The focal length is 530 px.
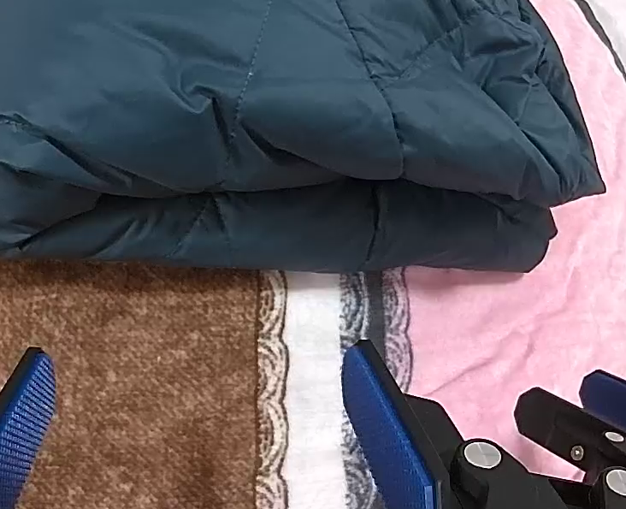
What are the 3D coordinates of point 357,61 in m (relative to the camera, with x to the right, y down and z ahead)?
(0.017, -0.064, 0.168)

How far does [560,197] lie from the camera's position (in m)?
0.209

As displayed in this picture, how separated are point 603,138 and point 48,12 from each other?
41.1 cm

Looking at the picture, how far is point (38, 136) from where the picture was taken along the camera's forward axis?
153mm

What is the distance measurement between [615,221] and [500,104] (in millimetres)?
214

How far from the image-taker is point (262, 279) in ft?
0.768

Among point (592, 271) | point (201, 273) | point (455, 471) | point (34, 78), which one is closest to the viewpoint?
point (455, 471)

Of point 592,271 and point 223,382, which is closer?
point 223,382

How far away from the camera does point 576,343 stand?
0.282 m

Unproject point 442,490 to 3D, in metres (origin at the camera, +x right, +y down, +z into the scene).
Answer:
(0.022, 0.037, 0.076)

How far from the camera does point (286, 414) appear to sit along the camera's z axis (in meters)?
0.212

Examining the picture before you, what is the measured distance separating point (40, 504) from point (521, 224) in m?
0.232

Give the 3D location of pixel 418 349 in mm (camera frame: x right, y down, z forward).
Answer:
(52, 46, 250)

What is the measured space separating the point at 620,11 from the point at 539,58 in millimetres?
535

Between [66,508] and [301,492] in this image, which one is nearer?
[66,508]

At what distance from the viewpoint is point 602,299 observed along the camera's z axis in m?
0.305

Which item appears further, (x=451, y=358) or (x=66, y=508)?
(x=451, y=358)

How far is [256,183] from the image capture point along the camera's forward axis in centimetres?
18.0

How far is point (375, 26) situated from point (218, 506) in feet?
0.616

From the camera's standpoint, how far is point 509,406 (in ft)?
0.823

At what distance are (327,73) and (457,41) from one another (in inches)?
2.67

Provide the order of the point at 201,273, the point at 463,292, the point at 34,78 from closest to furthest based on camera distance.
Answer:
the point at 34,78 → the point at 201,273 → the point at 463,292

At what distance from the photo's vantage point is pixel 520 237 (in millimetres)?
232
